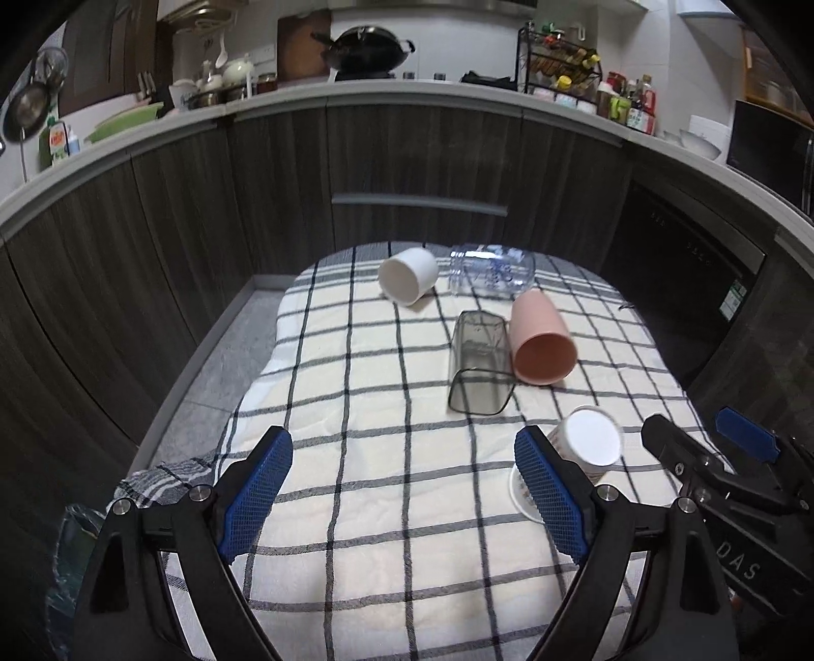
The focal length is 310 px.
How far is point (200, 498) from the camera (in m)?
0.06
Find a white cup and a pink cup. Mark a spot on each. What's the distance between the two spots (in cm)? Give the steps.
White cup: at (408, 274), depth ≈ 39.4 cm
Pink cup: at (544, 350), depth ≈ 33.7 cm
Offset across the image ≈ 18.5 cm
Depth offset = 39.4 - 33.7 = 5.7 cm
Distance = √(offset across the image² + depth offset²) = √(18.5² + 5.7²) = 19.4 cm
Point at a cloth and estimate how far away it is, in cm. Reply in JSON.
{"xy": [394, 545], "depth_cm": 20.9}
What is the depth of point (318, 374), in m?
0.34
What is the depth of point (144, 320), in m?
0.62
